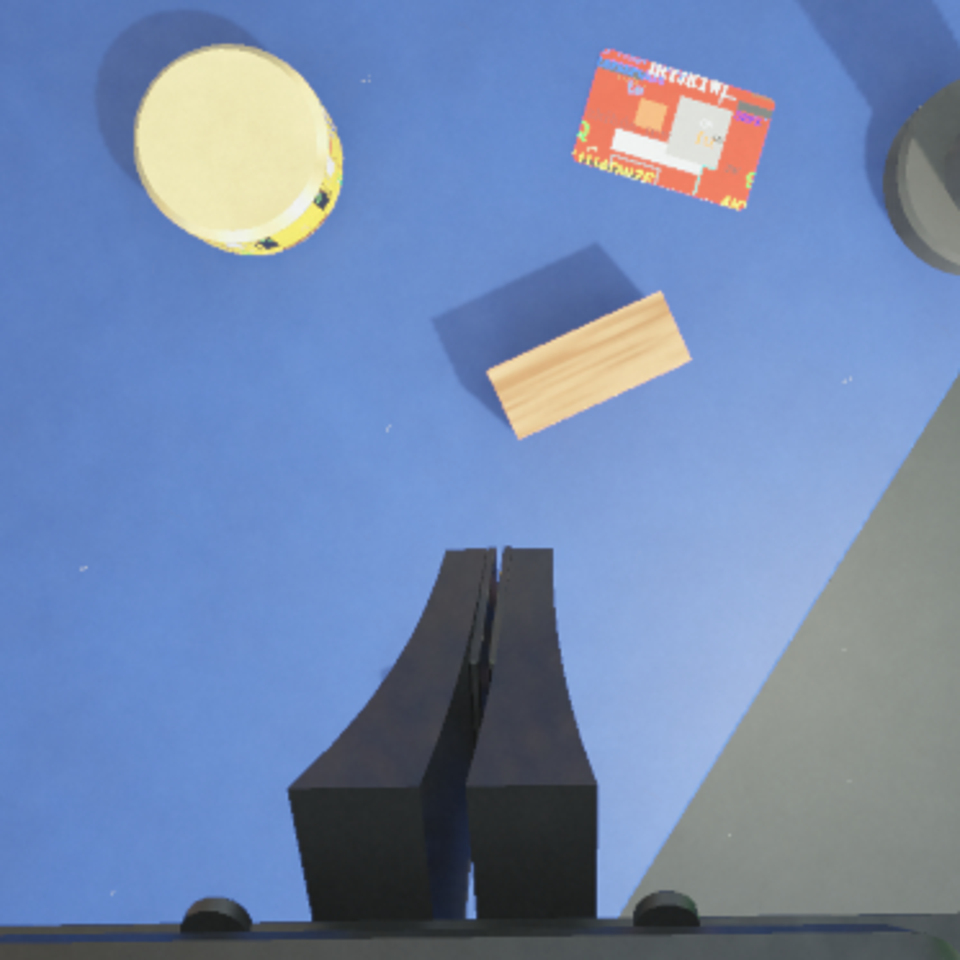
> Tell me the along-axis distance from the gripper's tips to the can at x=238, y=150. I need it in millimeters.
about 291 mm
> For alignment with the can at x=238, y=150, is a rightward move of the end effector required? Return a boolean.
false
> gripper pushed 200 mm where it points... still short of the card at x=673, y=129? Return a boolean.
true
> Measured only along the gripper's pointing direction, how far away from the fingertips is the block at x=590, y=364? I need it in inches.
about 10.2 in
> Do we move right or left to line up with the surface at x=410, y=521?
left
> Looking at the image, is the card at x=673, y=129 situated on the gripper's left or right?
right
